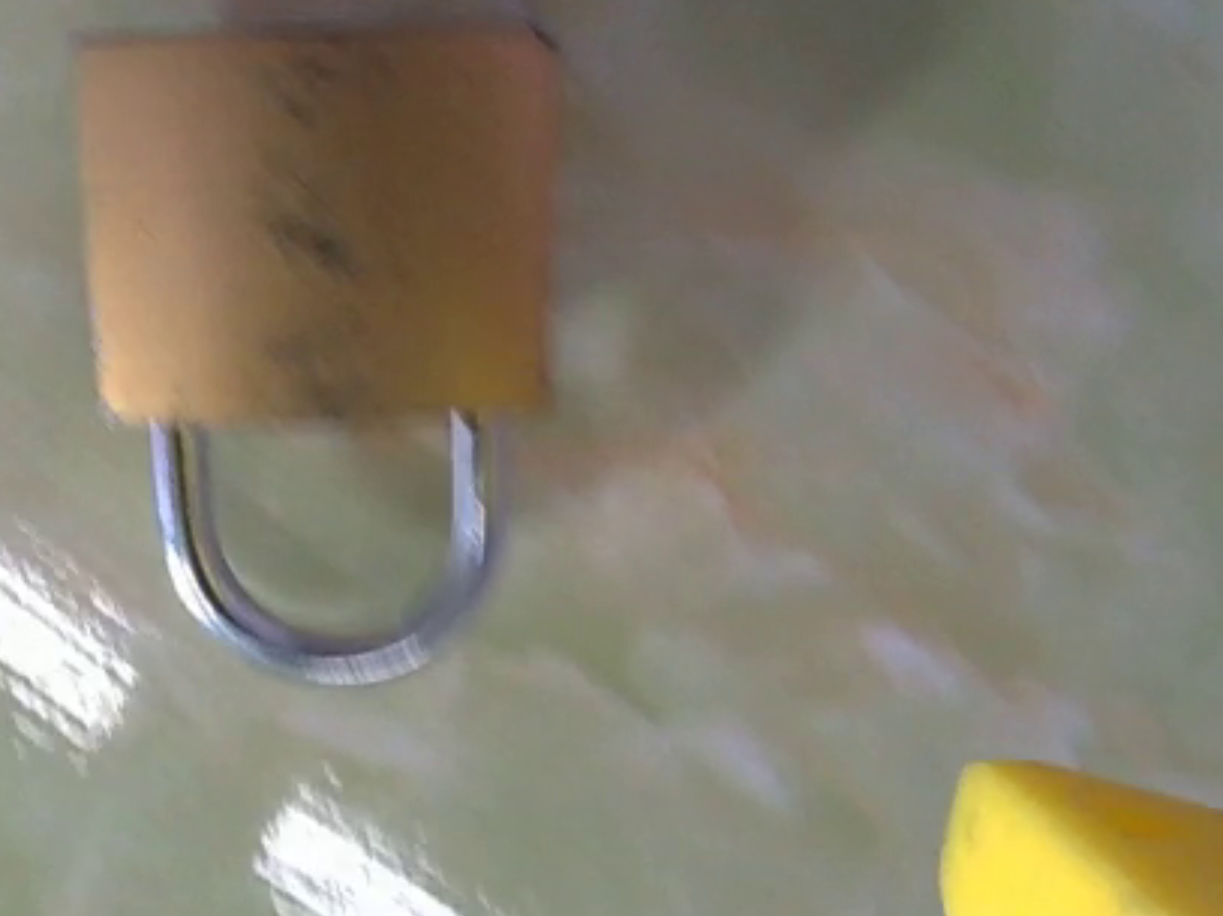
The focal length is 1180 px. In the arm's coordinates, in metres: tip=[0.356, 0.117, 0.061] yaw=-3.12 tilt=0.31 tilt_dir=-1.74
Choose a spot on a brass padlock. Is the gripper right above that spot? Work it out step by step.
Brass padlock: pixel (323, 208)
Going straight down, the gripper lands at: (431, 544)
Gap right in the picture ≈ -0.011 m
Gap up in the picture ≈ 0.041 m
Picture right, in the arm's axes = (cos(yaw), sin(yaw)) = (cos(-3.12), sin(-3.12)) = (-1.000, -0.022)
Picture up, in the arm's axes = (-sin(yaw), cos(yaw)) = (0.022, -1.000)
Move = gap right * picture right + gap up * picture up = -0.011 * (-1.000, -0.022) + 0.041 * (0.022, -1.000) = (0.012, -0.041) m
Target = tip + move = (0.356, 0.117) + (0.012, -0.041) = (0.368, 0.076) m
Length of the move = sqrt(0.012^2 + (-0.041)^2) = 0.043 m
Lined up (within 0.02 m)? 0.043 >= 0.02, so no
